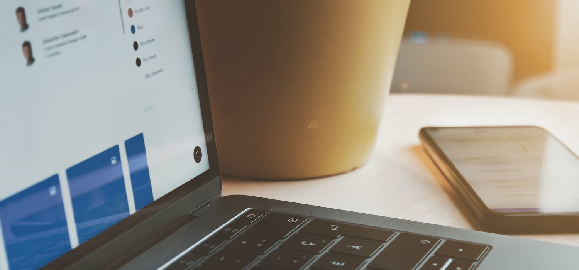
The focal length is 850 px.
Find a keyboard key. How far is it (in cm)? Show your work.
Pixel: (345, 230)
Edges: (304, 226), (392, 235)
Size in pixels = sqrt((392 - 304)^2 + (235 - 226)^2) = 88 px
Real size ≈ 2.6 cm
Distance = focal length * real size / size in pixels = 850 * 2.6 / 88 = 25.1 cm
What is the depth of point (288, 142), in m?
0.305
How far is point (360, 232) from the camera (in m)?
0.250
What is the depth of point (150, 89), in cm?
25.7
